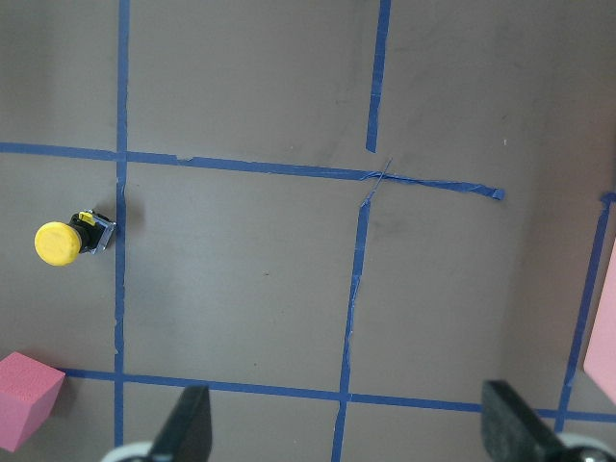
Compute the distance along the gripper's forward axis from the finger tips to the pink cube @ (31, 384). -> Still 272 mm.
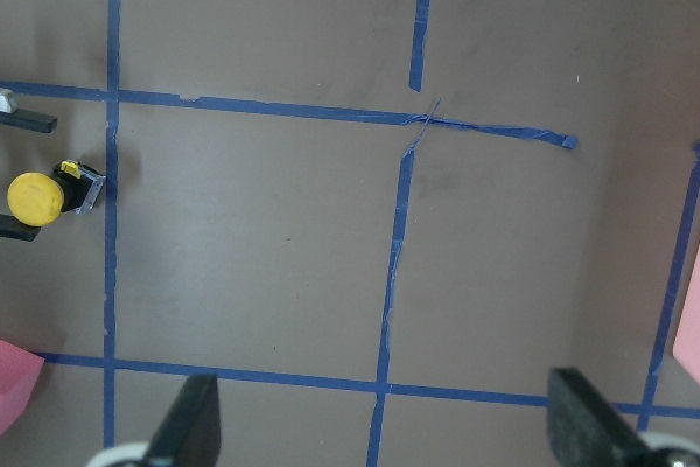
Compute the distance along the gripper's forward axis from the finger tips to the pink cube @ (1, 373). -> Still 271 mm.
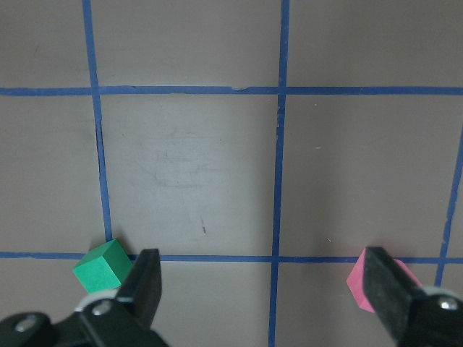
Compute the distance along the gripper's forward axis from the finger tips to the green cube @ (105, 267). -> Still 250 mm.
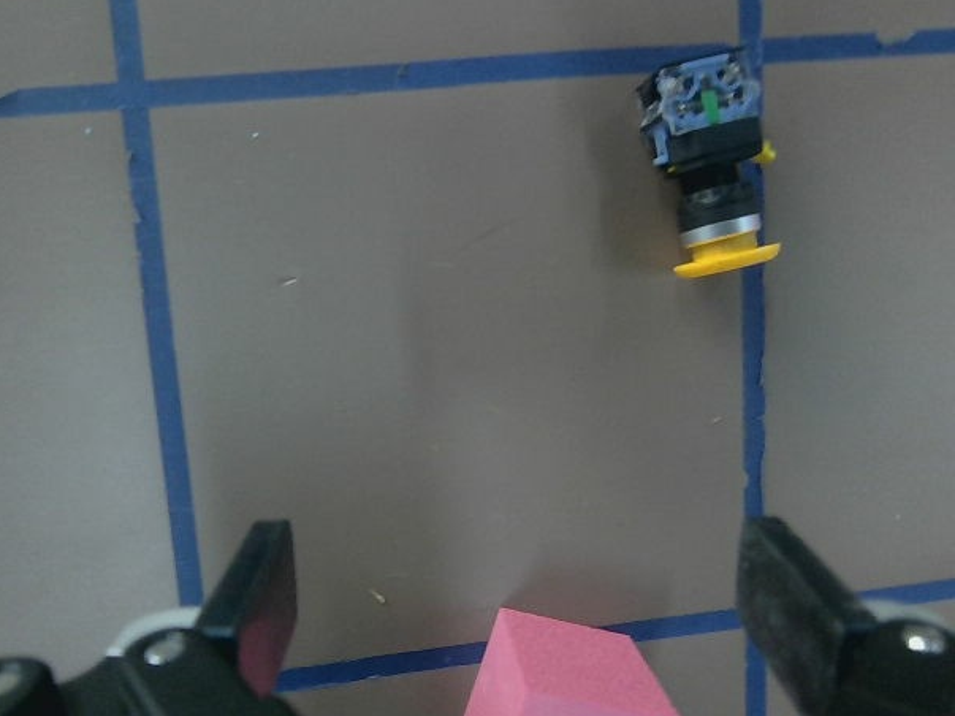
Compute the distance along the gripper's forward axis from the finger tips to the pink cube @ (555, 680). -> Still 91 mm.
